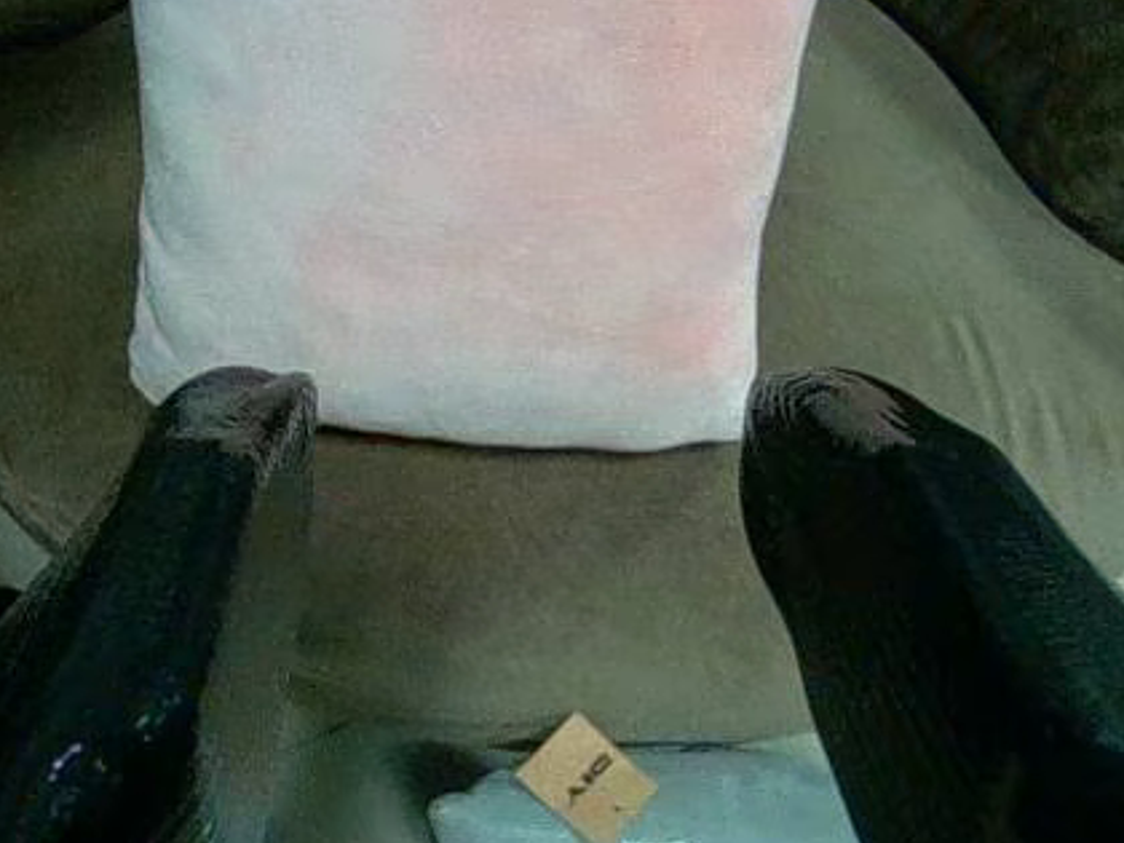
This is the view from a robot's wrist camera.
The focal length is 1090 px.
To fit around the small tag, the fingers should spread 1.7 in.
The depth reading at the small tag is 17.6 in.
